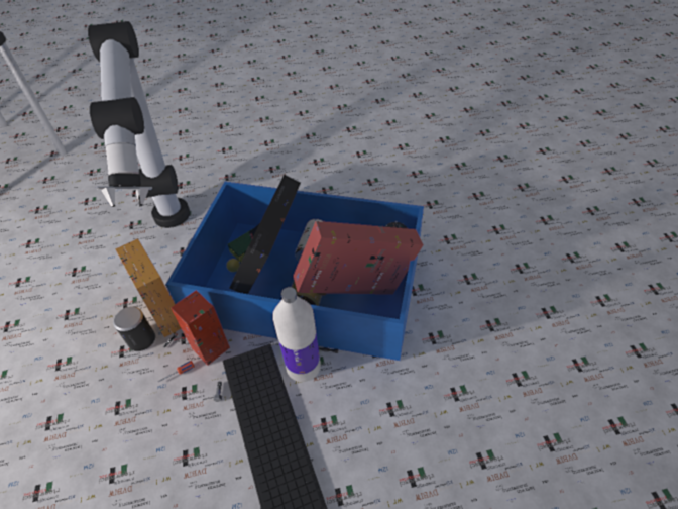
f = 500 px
Operator: how much further back is the spot at pixel (331, 155) compared to the bottle @ (297, 336)
Round it.
Robot: 0.8 metres
Operator: depth check: the spot at pixel (491, 97) vs the box @ (355, 259), which is farther
Robot: the spot at pixel (491, 97)
Operator: I want to know how far the spot at pixel (491, 97) is from the can @ (134, 328). Round it.
Robot: 1.6 metres
Operator: how far between the spot at pixel (164, 335) and the box @ (355, 259)
Round it.
Robot: 0.6 metres
Operator: What's the distance from my viewpoint to the can @ (134, 328)? Round it.
Robot: 1.3 metres
Operator: distance from camera to the spot at pixel (245, 377)? Round it.
Robot: 1.2 metres
Operator: Work out how far the spot at pixel (118, 110) is from the camera's viewpoint. Round it.
Robot: 1.2 metres
Operator: Is it more than 3 metres from the camera to the spot at pixel (205, 276)? Reply YES or NO.
Robot: NO
